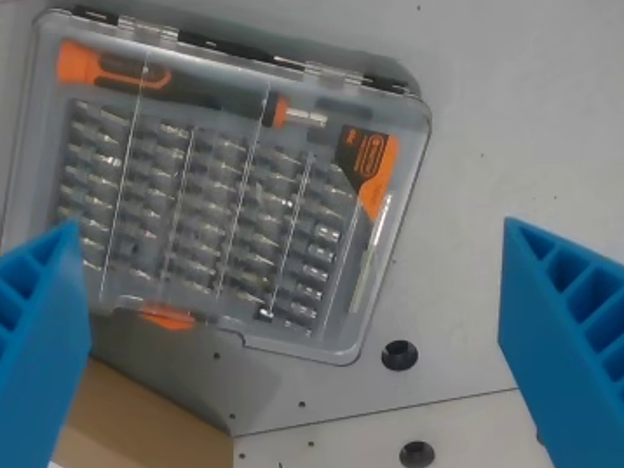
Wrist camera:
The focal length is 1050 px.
Prompt: What's the range from the camera to the flat grey metal table located at (509, 37), in cm? Digits only.
Response: 45.5

Prompt: how far the flat grey metal table located at (509, 37) from the spot at pixel (567, 119)
(in cm) Digits only.
Response: 4.7

Prompt: Checking: how far is the spot at pixel (229, 234) from my camera right now, in cm? Digits only.
Response: 46.6

Prompt: Give me the range from the camera to the spot at pixel (586, 226). (in cm) Digits only.
Response: 49.1

Prompt: how far is it the spot at pixel (586, 226) to the spot at pixel (68, 192)
(in cm) Digits only.
Response: 23.6

